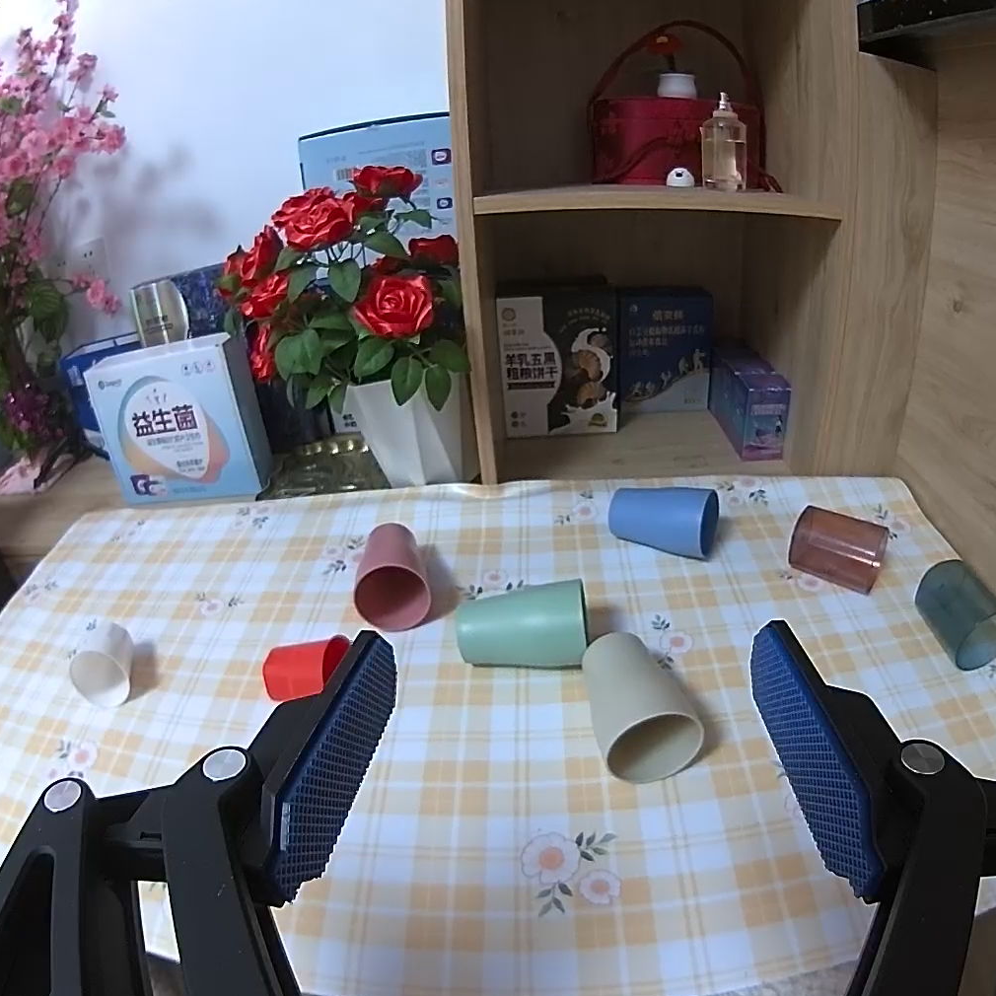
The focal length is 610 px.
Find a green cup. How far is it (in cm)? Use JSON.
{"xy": [531, 624], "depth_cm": 47.6}
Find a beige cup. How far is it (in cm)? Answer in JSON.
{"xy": [629, 722], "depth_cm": 37.5}
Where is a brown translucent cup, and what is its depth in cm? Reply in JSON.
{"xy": [837, 548], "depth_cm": 56.4}
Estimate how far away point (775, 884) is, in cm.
32.1
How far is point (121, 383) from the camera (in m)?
0.721
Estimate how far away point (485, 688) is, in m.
0.488
